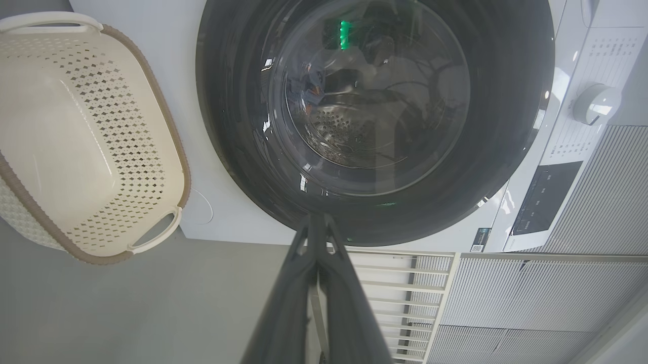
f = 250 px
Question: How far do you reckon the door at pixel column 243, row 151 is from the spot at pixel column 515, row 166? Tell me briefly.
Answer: About 38.3 cm.

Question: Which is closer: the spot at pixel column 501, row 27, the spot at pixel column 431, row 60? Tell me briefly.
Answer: Closer: the spot at pixel column 501, row 27

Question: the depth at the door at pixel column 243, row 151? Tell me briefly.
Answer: Somewhere near 38.2 cm.

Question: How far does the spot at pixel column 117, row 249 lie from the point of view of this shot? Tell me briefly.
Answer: Its depth is about 32.2 cm.

